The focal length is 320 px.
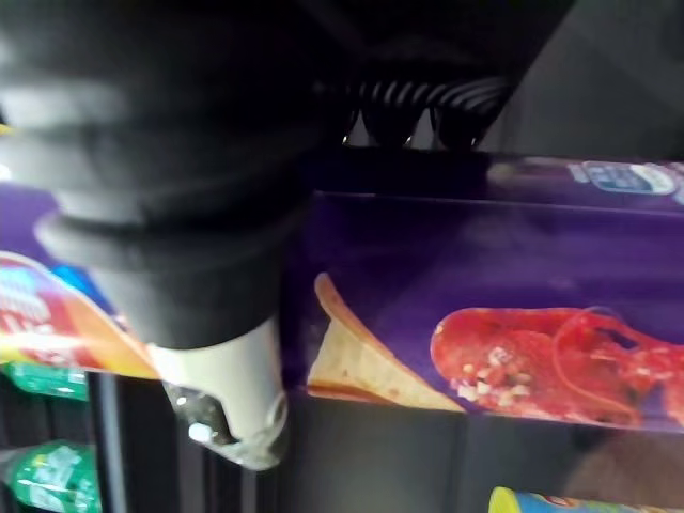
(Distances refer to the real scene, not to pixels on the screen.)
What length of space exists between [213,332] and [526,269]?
67 mm

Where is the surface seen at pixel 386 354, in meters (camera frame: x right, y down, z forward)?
(0.013, 0.021, 0.078)

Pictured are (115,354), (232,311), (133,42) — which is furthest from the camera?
(115,354)

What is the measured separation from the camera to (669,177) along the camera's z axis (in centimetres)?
7.5

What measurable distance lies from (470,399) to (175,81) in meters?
0.09

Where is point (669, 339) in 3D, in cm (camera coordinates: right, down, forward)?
(7.5, 1.6, 7.1)

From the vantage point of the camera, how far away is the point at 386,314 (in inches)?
2.99

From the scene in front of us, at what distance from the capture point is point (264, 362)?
0.07 meters

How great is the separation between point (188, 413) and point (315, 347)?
0.102ft

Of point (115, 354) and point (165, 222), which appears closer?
point (165, 222)

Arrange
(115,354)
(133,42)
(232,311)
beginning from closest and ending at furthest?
(133,42) → (232,311) → (115,354)

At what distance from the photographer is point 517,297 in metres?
0.07

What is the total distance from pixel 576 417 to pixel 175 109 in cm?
10.3

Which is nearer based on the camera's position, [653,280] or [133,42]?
[133,42]

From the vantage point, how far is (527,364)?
75mm

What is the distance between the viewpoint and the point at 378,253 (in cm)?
7.3

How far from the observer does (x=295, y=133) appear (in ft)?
0.18

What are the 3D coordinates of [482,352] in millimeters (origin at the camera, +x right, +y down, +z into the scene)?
(35, 20, 76)

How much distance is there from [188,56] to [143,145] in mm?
13

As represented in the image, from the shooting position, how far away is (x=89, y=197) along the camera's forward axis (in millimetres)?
47

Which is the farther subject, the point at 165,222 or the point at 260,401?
the point at 260,401

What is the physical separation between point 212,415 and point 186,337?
0.069 feet

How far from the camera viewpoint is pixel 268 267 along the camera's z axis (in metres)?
0.06
